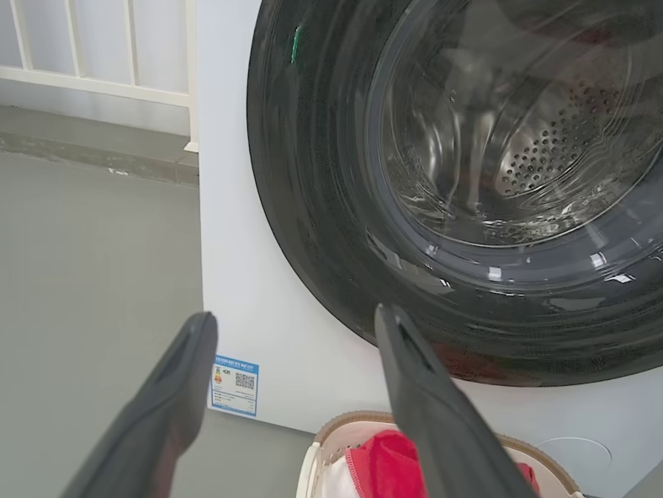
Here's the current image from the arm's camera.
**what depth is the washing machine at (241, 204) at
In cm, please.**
Roughly 38.0 centimeters from the viewpoint.

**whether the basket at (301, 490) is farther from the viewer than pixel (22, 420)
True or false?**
False.

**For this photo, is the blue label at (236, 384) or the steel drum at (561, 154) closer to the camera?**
Going with the steel drum.

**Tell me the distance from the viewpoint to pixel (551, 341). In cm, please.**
That's 37.1 centimeters.

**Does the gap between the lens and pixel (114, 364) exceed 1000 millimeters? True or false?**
False.

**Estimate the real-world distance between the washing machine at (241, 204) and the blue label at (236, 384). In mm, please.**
Around 257 millimeters.

